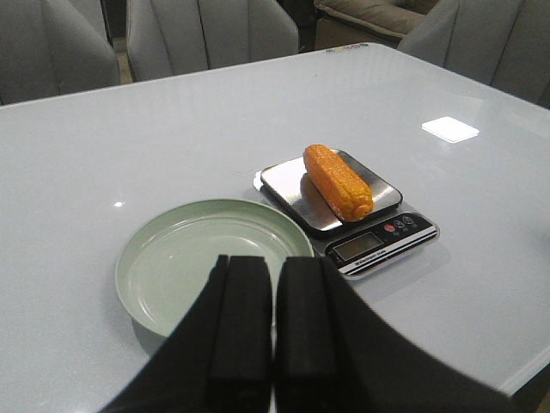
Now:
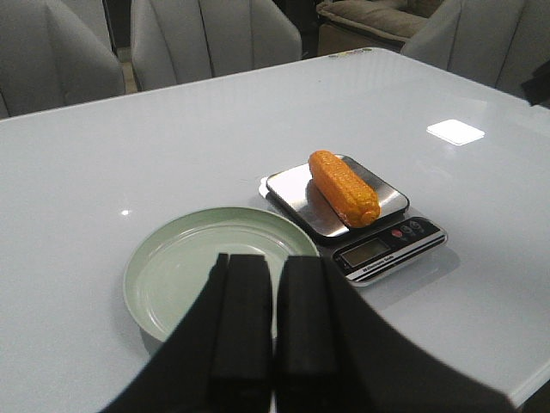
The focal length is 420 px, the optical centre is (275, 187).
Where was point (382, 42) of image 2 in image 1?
[380, 38]
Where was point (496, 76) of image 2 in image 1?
[492, 74]
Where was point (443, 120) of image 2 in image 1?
[439, 117]
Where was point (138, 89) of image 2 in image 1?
[133, 79]
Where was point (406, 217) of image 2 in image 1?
[399, 212]
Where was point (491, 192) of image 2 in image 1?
[484, 189]
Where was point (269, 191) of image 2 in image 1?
[263, 184]
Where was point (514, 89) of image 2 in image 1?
[509, 87]
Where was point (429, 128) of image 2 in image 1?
[424, 125]
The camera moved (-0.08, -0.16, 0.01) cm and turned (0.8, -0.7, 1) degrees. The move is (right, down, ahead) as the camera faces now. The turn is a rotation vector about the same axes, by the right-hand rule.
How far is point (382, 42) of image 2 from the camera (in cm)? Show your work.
Match in image 1: (380, 38)
Lens distortion: small
Without the rotation = (380, 38) rotated by (-0.8, 0.7, -1) degrees = (382, 42)
Shift in x = 382 - 382 = 0 px, too small to triangulate
Depth by eye ≈ 172.9 cm
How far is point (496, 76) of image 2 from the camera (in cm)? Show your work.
Match in image 1: (492, 74)
Lens distortion: small
Without the rotation = (492, 74) rotated by (-0.8, 0.7, -1) degrees = (496, 76)
Shift in x = 496 - 496 = 0 px, too small to triangulate
Depth by eye ≈ 113.0 cm
